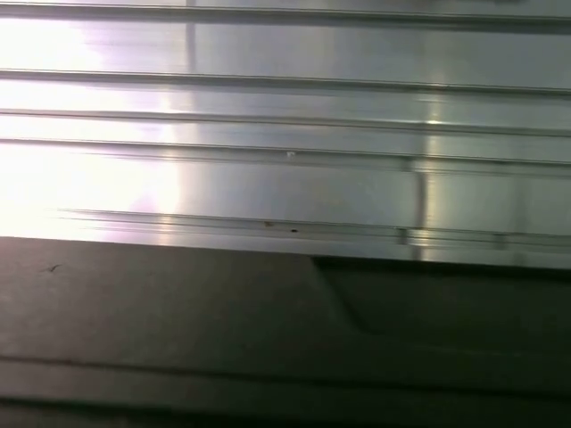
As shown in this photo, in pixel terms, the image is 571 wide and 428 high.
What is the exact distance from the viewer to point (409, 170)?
21.8 centimetres

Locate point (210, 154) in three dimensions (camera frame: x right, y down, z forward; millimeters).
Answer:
(-46, -38, 216)

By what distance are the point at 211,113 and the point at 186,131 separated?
0.018 metres

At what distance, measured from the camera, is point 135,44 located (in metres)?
0.201

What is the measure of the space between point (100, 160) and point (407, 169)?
19.1 cm

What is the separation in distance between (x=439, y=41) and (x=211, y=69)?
0.130m

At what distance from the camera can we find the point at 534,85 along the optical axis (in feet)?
0.652

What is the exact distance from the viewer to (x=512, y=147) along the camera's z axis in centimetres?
21.1

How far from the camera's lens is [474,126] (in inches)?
8.15

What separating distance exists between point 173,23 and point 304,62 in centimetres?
7.8

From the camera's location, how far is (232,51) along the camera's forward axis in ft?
0.657

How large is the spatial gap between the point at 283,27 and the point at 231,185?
0.096m

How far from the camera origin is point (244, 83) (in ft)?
0.671

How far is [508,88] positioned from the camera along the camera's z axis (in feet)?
0.655

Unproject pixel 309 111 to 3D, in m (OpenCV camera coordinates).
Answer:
(0.014, -0.062, 0.207)

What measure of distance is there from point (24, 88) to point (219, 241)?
14.7 centimetres

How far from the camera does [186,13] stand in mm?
198

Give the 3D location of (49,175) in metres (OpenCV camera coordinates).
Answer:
(-0.150, -0.027, 0.224)
